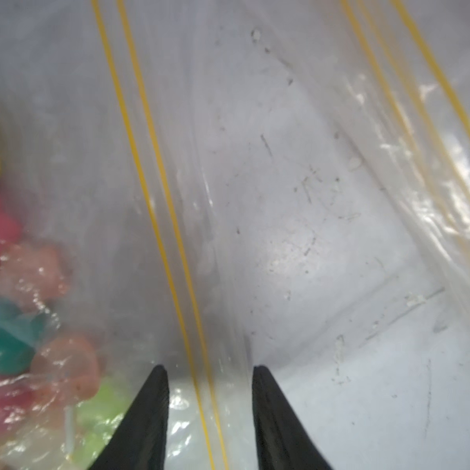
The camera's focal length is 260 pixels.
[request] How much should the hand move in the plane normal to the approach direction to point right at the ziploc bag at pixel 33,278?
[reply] Left 5.6 centimeters / up 3.9 centimeters
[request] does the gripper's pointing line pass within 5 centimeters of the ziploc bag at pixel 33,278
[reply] Nope
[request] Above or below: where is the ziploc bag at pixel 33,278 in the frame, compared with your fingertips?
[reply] Above
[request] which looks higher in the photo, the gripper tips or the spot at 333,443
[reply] The gripper tips
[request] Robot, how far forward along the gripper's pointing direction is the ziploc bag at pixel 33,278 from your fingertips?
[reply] 0.5 centimeters
